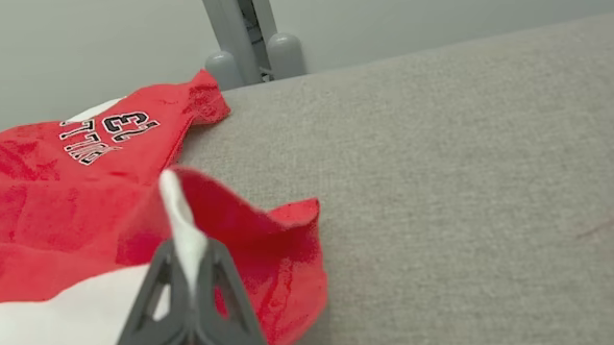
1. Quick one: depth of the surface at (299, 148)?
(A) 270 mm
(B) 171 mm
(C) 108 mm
A
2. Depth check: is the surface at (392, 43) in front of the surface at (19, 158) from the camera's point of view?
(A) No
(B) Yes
A
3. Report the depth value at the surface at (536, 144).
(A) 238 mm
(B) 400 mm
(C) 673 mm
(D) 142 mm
A
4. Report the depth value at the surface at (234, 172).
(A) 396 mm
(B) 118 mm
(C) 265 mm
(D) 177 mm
C
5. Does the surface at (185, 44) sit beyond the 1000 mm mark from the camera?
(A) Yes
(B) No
B
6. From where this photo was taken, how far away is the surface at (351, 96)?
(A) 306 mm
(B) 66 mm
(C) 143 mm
A
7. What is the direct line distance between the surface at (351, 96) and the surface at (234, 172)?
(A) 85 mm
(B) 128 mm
A
